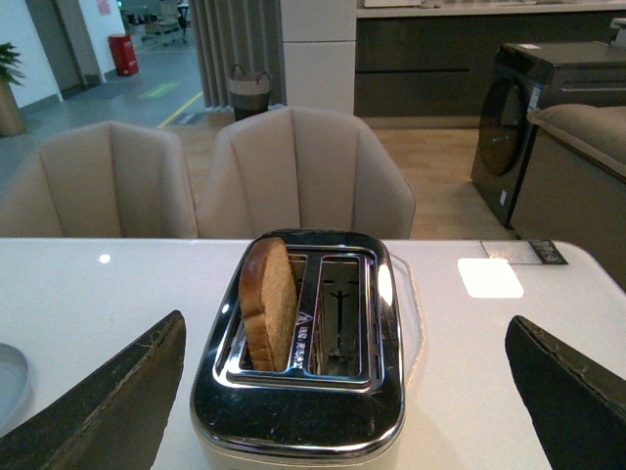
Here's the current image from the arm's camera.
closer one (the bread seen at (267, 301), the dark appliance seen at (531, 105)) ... the bread
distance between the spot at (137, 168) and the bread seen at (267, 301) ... 697 millimetres
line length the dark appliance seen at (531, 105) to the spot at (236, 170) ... 1596 millimetres
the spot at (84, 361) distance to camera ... 513 millimetres
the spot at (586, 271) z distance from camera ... 655 millimetres
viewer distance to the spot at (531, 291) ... 615 millimetres
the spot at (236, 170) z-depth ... 849 millimetres
